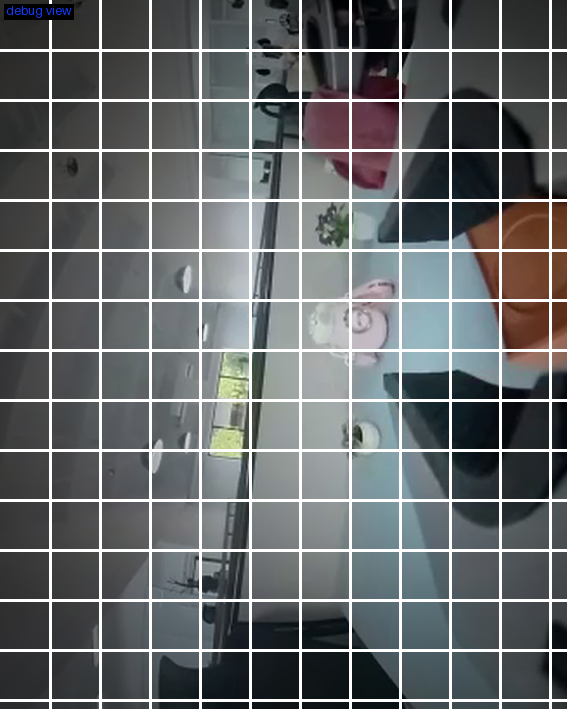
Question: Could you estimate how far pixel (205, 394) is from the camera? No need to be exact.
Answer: I'd say 5.4 m.

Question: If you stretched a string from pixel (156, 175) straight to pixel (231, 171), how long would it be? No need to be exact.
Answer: ~1.7 m

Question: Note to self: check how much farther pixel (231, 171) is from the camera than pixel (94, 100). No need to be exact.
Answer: 2.4 m behind.

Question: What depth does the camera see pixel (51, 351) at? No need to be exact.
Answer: It's about 2.7 m away.

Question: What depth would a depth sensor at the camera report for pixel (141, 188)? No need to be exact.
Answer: 3.3 m from the camera.

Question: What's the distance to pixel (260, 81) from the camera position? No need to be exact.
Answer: Maybe 2.9 m.

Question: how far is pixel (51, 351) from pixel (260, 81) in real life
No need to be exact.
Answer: 5.3 m or so.

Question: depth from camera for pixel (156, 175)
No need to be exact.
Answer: Somewhere near 3.1 m.

